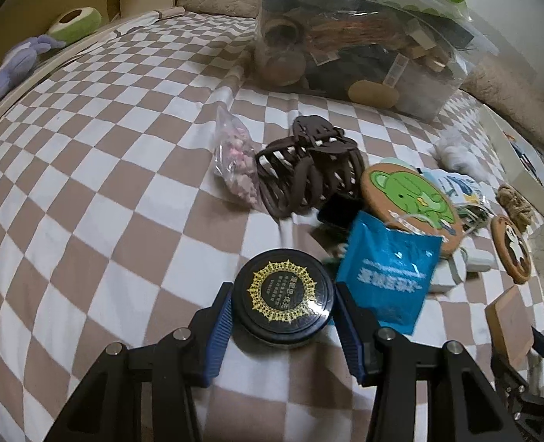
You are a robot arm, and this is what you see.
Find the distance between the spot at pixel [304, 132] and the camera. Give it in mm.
151
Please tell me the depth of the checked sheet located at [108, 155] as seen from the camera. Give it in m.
0.165
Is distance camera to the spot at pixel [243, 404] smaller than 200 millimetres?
yes
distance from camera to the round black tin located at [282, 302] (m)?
0.099
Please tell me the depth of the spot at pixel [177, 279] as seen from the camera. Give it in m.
0.123
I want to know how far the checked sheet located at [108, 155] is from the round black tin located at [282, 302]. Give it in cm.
18.4
